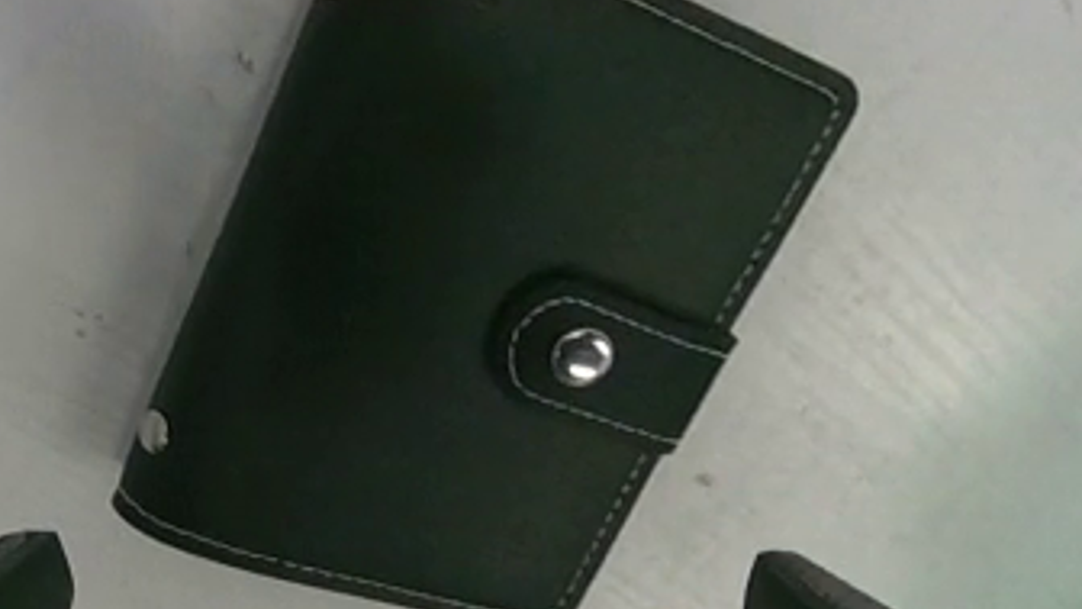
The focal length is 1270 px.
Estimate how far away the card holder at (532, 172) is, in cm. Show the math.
Actual span: about 7.9 cm
Edges: (240, 184), (701, 399)
Span in the image = sqrt((701 - 240)^2 + (399 - 184)^2) = 509 px
Distance from the camera = focal length * actual span / span in the image = 1270 * 7.9 / 509 = 19.7 cm
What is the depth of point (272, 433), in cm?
19.0
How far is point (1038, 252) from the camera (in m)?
0.227
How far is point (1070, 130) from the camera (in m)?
0.218
